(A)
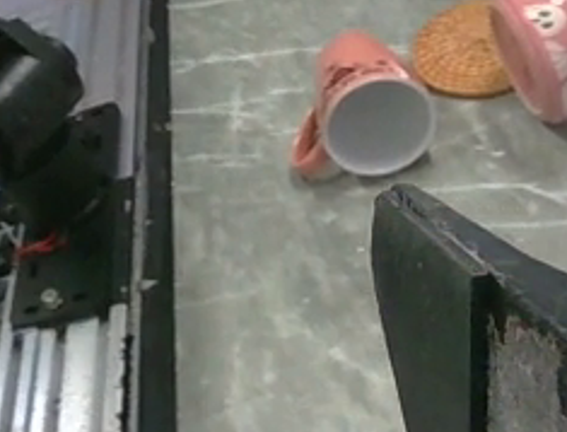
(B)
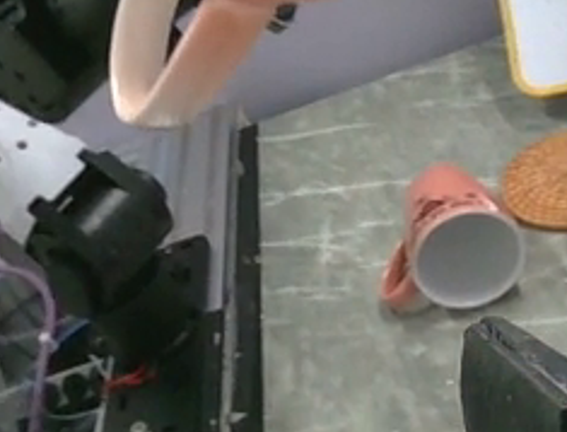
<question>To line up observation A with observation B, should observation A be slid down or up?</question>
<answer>down</answer>
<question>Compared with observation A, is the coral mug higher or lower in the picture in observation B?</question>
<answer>lower</answer>
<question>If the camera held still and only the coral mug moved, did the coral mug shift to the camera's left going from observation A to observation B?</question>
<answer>no</answer>
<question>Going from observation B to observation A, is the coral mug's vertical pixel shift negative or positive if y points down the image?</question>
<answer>negative</answer>
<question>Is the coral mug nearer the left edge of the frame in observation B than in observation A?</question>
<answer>no</answer>
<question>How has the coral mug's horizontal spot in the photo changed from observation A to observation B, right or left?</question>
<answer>right</answer>
